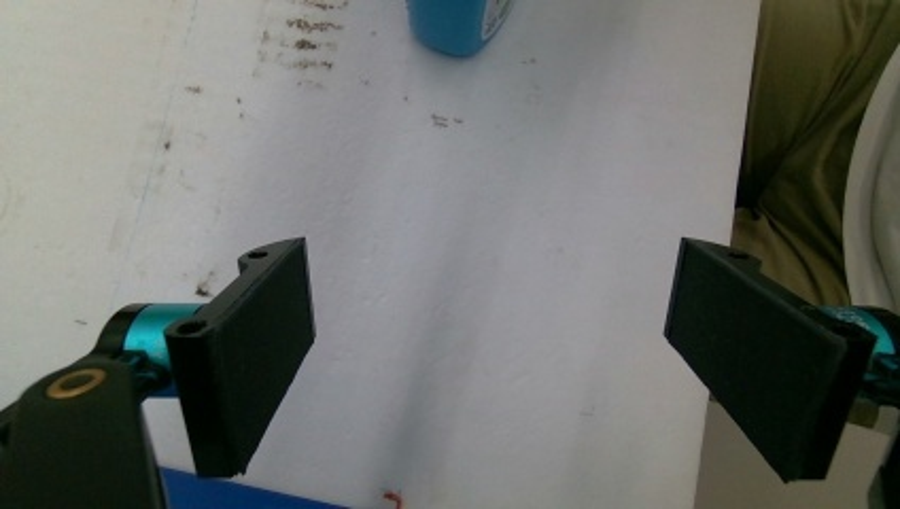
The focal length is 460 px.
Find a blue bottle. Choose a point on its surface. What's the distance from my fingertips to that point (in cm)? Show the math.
Where the fingertips would meet: at (489, 285), depth: about 11.4 cm
Blue bottle: at (455, 24), depth: about 21.4 cm
Ahead = object depth - fingertip depth = 21.4 - 11.4 = 10.0 cm
Right of the fingertips: about -0.7 cm
Down from the fingertips: about -11.5 cm
Distance = sqrt(ahead^2 + right^2 + down^2) = sqrt(10.0^2 + (-0.7)^2 + (-11.5)^2) = 15.3 cm
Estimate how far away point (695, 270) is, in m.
0.097
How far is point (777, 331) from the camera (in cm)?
7.4
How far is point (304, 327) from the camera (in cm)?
10.2
